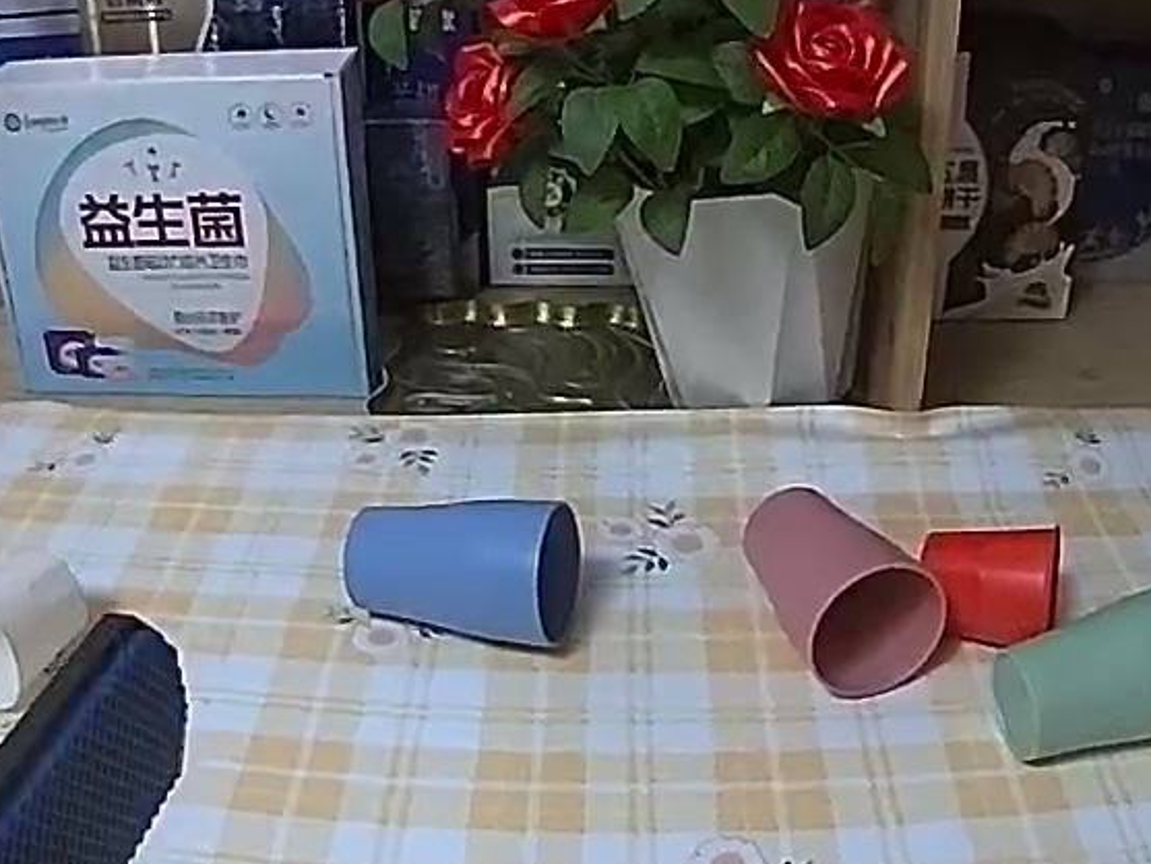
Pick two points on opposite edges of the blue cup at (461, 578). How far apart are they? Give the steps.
Physical size ≈ 6.3 cm
Edge pixels: (461, 503), (461, 633)
Apparent size = 633 - 503 = 130 px
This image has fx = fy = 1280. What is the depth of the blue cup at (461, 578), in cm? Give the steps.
Depth = focal length · physical size / apparent size = 1280 · 6.3 / 130 = 62.0 cm
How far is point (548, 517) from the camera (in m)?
0.584
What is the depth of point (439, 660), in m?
0.590
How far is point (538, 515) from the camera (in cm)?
58.8
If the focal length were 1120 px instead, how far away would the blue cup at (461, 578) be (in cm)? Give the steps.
Depth = focal length · physical size / apparent size = 1120 · 6.3 / 130 = 54.3 cm
